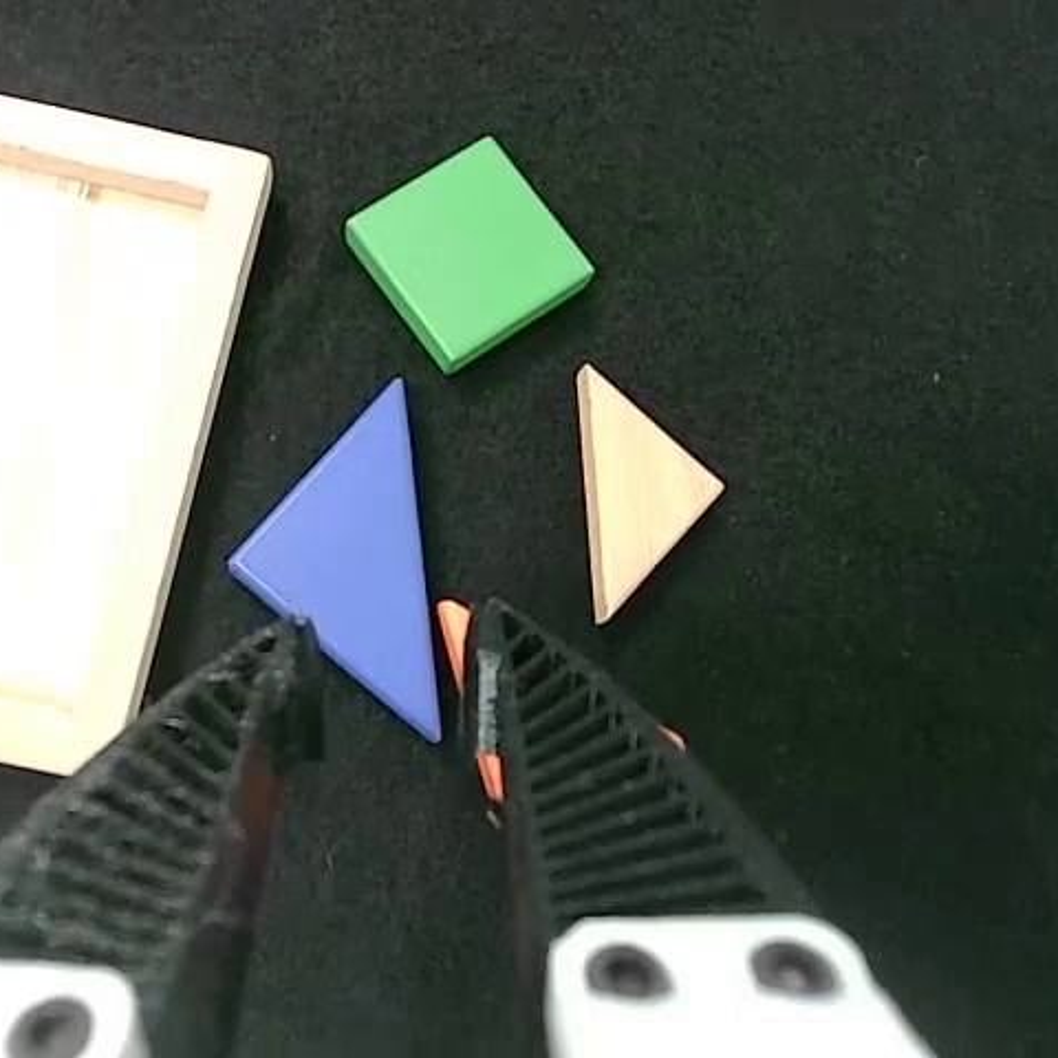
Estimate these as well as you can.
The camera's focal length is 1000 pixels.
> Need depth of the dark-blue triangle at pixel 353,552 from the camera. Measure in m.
Roughly 0.177 meters from the viewpoint.
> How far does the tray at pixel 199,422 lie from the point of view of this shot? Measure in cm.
Its depth is about 18.5 centimeters.
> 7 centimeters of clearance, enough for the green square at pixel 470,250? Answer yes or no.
Yes
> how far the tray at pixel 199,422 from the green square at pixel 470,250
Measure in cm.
That's roughly 6.1 centimeters.
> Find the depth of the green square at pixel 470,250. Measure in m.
I'd say 0.192 meters.
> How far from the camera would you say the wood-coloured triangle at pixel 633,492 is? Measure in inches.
Roughly 7.3 inches.
